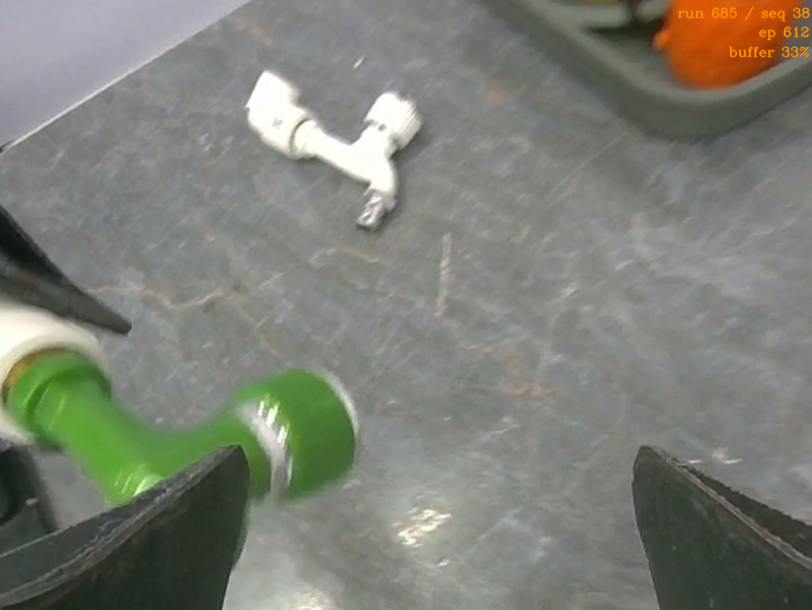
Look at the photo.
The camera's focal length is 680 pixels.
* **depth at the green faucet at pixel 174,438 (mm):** 178
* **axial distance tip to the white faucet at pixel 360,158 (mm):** 368
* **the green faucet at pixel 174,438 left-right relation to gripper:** left
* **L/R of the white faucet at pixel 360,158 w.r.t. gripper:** left
